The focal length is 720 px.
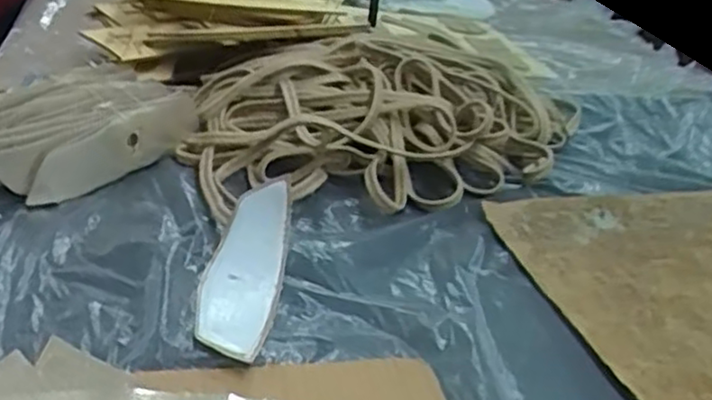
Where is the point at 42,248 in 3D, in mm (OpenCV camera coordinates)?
(-213, 33, 490)

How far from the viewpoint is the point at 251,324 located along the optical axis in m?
0.433

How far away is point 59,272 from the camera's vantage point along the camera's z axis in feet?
1.551

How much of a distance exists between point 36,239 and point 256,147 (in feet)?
0.607

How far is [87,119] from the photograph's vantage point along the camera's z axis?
1.811 feet

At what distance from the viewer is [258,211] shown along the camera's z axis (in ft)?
1.666

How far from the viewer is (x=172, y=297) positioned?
45.2 centimetres

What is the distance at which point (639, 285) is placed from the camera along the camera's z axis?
1.666 feet

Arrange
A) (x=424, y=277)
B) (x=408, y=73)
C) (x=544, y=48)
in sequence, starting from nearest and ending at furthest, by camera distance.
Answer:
(x=424, y=277), (x=408, y=73), (x=544, y=48)

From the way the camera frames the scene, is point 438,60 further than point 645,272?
Yes

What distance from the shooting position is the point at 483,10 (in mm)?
1297

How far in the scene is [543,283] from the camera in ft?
1.664

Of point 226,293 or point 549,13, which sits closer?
point 226,293

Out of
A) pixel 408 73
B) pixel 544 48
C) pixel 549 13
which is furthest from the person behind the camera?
pixel 549 13

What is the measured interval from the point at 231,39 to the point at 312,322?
0.400m

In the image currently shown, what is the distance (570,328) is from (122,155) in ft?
1.179

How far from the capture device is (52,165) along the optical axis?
1.735 ft

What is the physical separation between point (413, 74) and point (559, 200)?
0.565 feet

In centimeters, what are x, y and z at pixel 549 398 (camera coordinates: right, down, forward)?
(11.1, 11.5, 41.5)

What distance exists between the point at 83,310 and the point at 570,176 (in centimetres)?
41.7

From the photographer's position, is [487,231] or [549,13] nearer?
[487,231]

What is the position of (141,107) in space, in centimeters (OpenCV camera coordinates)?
(-17.3, -7.4, 57.8)

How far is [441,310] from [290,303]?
0.098 meters
